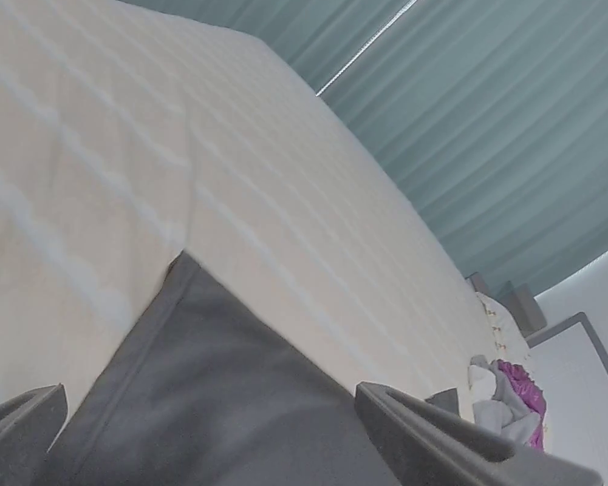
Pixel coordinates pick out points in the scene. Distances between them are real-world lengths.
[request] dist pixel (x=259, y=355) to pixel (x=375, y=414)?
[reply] Around 140 mm, point to point.
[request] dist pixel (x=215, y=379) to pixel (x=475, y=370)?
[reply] Around 691 mm, point to point.
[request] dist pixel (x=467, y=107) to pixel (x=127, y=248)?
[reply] Around 1660 mm, point to point.
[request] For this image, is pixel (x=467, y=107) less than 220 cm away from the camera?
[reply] yes
